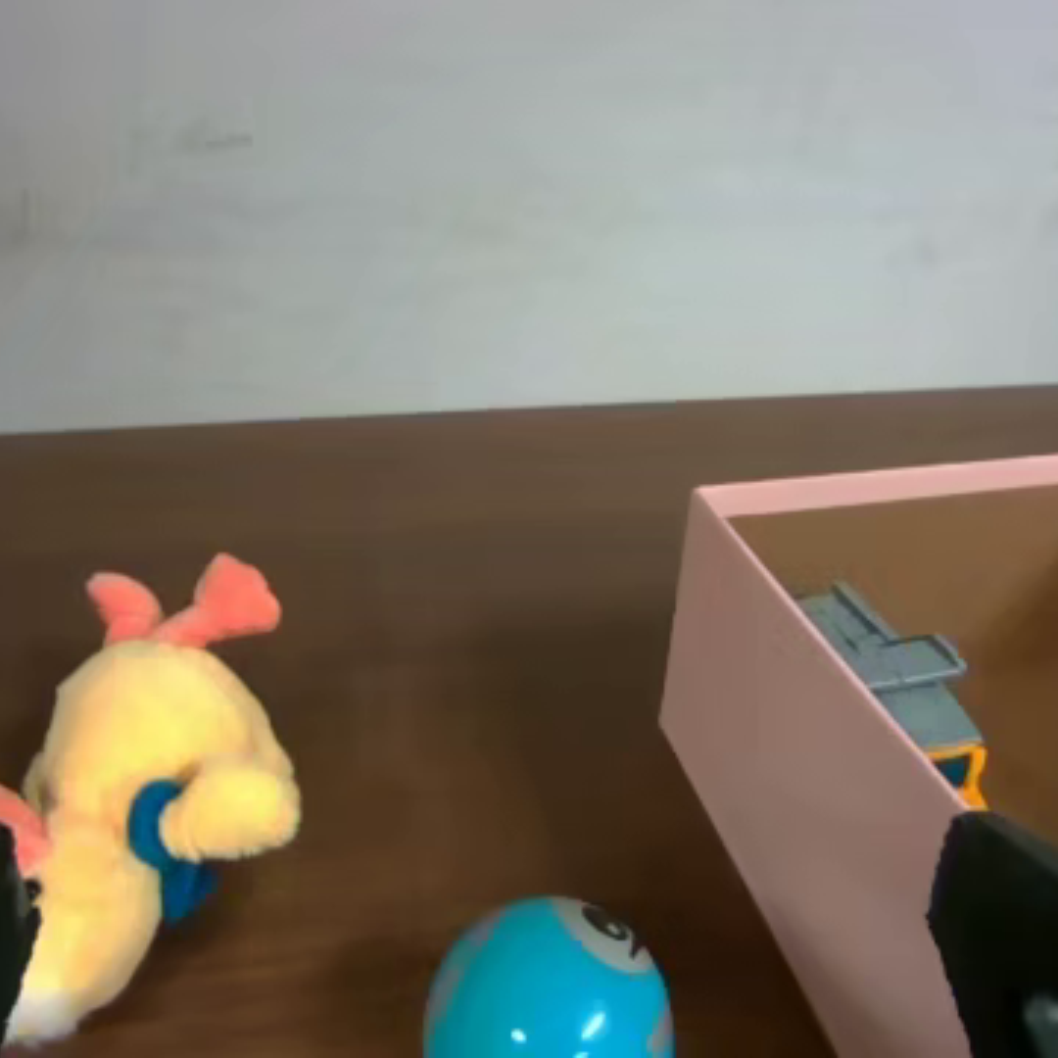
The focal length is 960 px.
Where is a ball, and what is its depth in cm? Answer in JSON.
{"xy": [551, 985], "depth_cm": 20.7}
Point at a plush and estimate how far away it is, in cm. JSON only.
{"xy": [157, 780], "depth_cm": 26.8}
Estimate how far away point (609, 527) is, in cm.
50.4
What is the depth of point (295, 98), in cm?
53.5
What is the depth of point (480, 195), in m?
0.58
